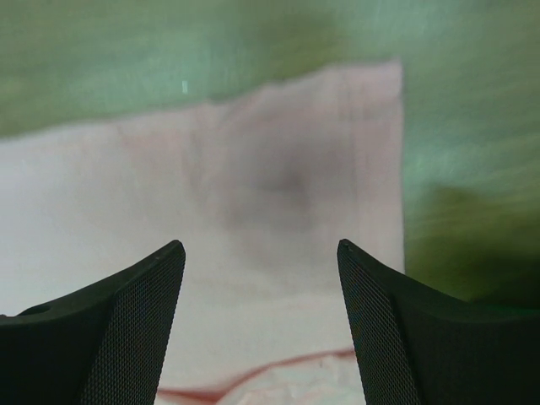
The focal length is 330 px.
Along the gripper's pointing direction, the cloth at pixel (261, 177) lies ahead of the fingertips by 1.8 in.
